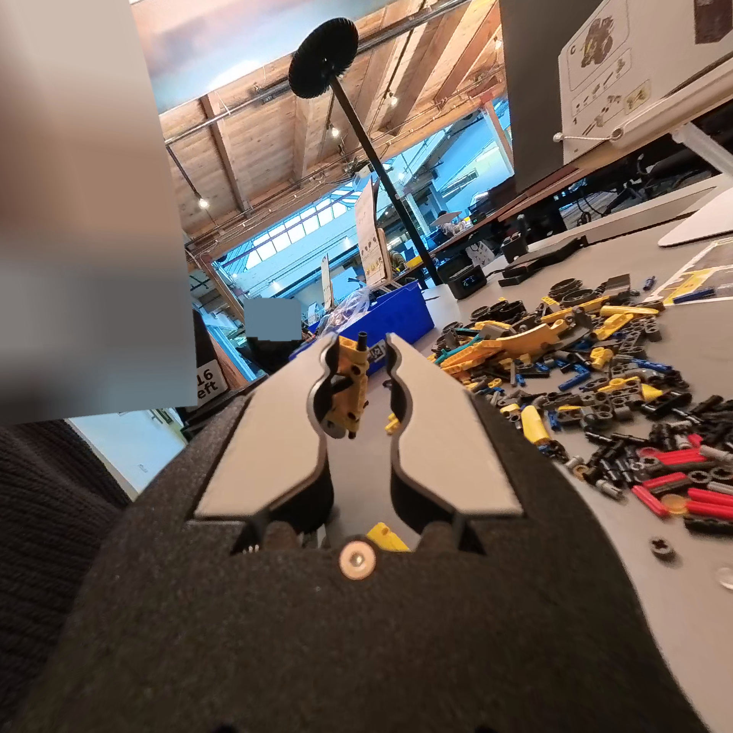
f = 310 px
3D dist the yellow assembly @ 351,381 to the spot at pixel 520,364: 21.7 cm
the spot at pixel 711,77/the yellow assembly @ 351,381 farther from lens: The spot at pixel 711,77
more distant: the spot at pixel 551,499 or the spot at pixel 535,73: The spot at pixel 535,73
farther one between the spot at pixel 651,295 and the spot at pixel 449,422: The spot at pixel 651,295
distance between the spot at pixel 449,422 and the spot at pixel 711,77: 39.4 cm
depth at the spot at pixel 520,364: 30.7 cm
